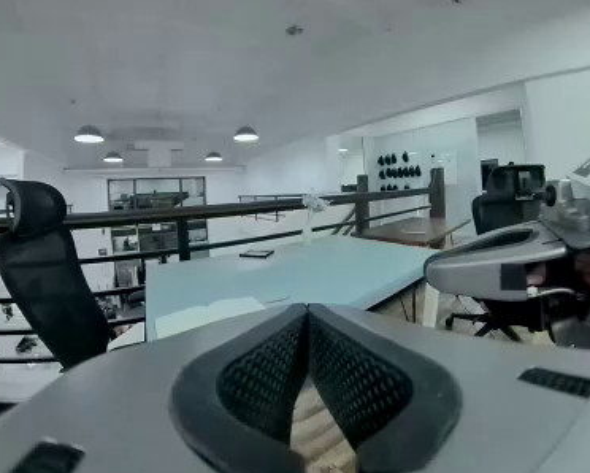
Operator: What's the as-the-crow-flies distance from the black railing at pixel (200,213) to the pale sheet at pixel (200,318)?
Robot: About 30.0 inches
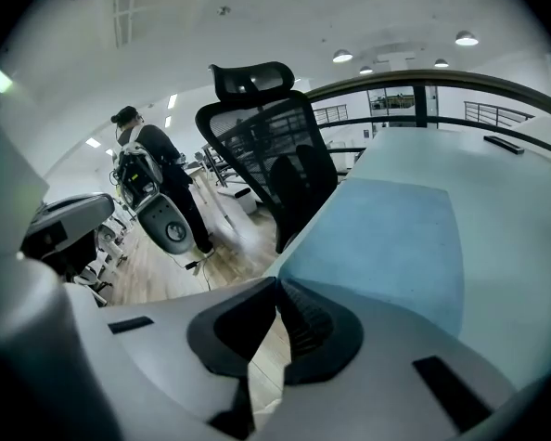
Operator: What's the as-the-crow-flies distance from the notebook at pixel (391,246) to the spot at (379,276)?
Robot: About 1.4 inches
